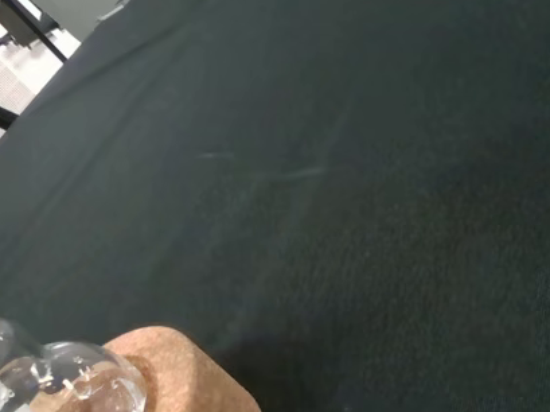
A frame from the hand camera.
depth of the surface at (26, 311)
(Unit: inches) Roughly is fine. Around 16 in.
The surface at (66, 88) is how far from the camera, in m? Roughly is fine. Estimated at 0.73 m.
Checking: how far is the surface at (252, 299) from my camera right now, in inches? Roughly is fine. It's 11 in away.
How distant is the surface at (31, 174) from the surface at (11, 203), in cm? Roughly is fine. It comes to 3 cm.
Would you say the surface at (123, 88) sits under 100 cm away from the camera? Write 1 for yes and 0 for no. 1
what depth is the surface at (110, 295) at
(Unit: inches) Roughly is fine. It's 14 in away.
